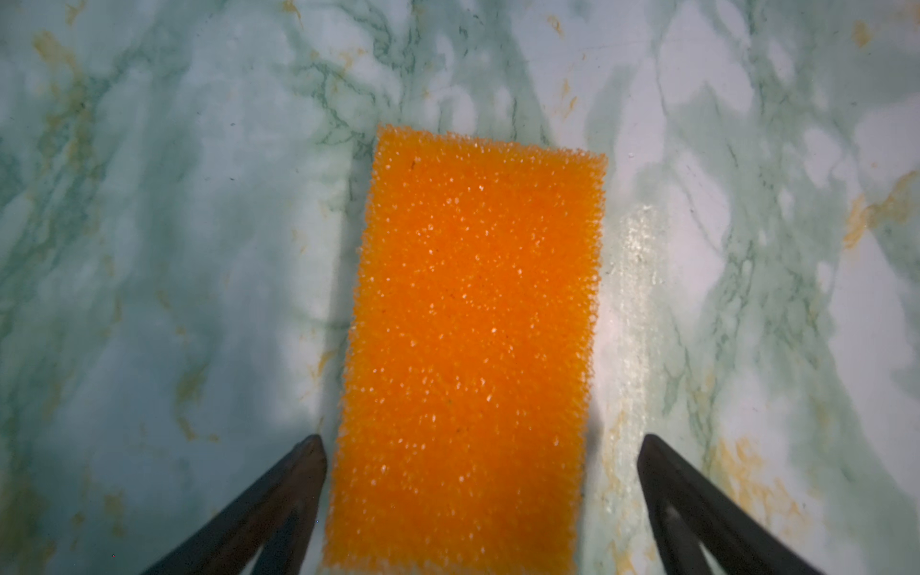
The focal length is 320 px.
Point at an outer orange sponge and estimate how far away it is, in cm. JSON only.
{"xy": [461, 452], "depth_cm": 8.9}
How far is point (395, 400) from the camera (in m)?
0.09
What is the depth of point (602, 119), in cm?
11.8
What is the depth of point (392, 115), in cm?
11.3
